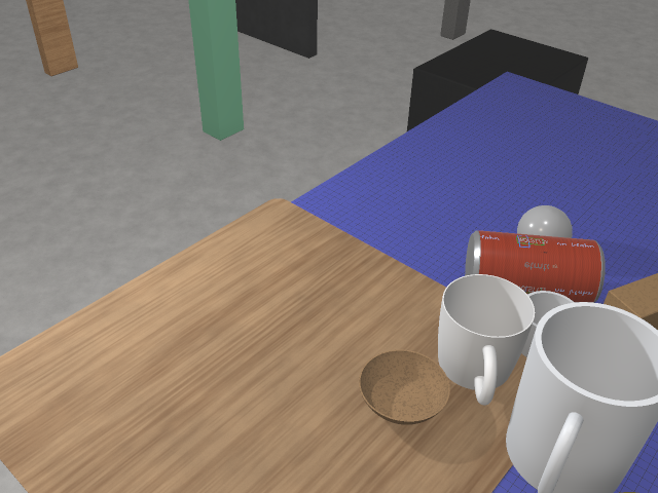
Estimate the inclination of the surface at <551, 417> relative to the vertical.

1°.

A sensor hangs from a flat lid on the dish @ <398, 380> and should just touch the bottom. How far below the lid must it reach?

1.8 cm.

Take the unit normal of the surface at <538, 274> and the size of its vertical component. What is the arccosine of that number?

61°.

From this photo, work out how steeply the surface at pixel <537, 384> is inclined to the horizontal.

90°.

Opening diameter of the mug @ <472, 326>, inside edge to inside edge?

7.4 cm.

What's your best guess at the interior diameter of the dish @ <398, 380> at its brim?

7.3 cm.

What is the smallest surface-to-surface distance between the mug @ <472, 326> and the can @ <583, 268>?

3.1 cm.

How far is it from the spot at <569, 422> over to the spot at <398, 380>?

17.6 cm.

